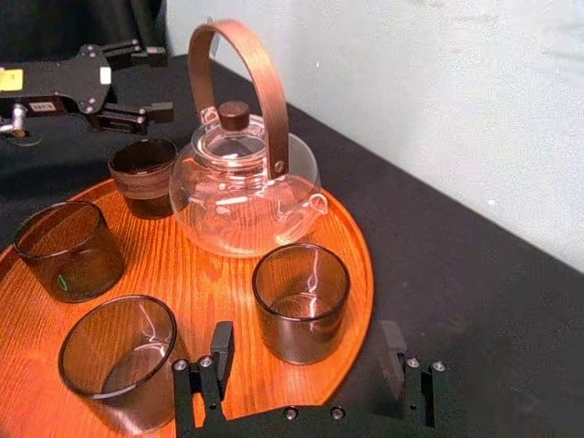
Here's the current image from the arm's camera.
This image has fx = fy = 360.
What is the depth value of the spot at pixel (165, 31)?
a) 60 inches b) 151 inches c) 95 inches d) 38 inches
d)
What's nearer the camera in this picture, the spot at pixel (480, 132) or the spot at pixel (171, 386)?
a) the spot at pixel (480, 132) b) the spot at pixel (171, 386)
b)
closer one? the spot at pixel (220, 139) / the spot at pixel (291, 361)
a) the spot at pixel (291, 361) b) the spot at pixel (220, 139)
a)
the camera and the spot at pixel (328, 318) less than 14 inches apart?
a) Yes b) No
a)
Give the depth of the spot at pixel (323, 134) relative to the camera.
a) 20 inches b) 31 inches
a)
